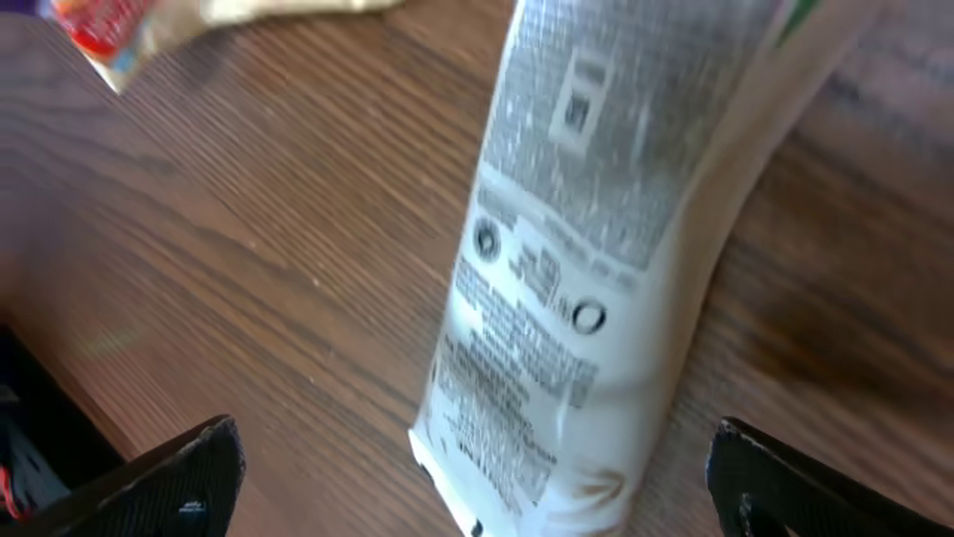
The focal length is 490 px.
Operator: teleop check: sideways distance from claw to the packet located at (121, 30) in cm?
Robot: Left: 9.5 centimeters
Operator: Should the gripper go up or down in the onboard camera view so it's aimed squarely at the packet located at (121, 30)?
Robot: Up
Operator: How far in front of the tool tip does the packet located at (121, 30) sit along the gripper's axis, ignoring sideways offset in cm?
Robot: 7.1 centimeters
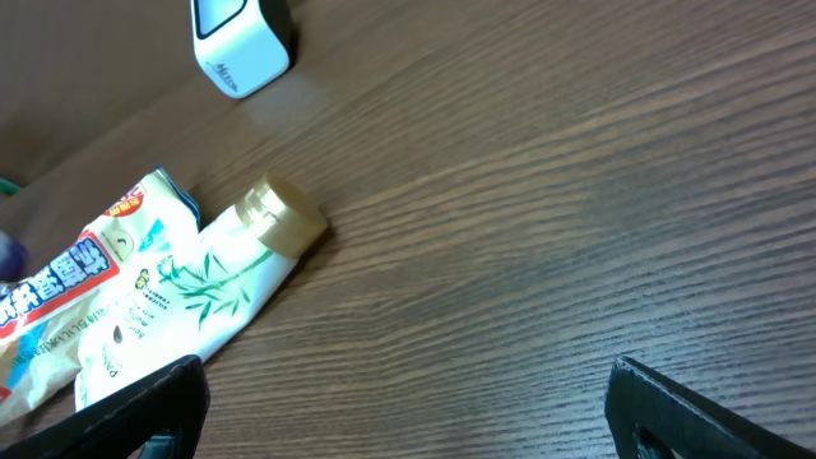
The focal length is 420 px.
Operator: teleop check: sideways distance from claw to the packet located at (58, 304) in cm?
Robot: Left: 25.1 centimeters
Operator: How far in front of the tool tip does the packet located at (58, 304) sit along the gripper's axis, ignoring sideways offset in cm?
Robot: 17.2 centimeters
